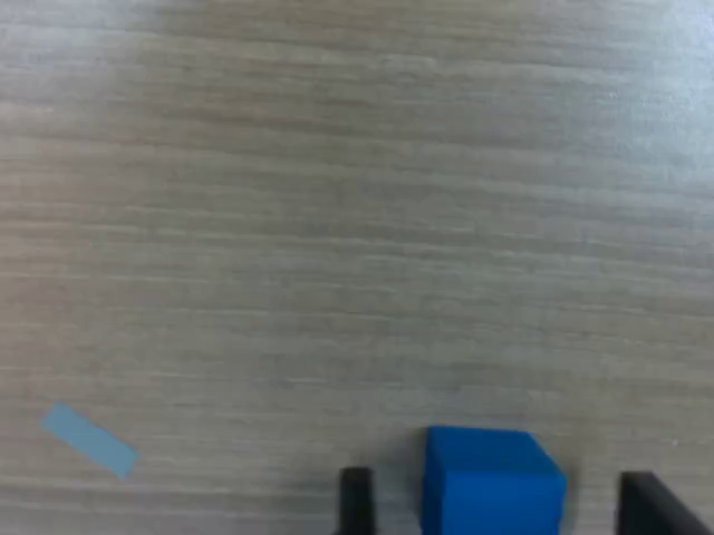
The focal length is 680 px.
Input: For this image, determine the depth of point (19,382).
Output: about 6.3 inches
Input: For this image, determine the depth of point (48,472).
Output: about 6.4 inches
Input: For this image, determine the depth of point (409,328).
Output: about 6.4 inches
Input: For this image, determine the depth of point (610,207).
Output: about 6.3 inches
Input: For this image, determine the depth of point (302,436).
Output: about 6.5 inches
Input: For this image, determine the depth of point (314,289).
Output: about 6.3 inches
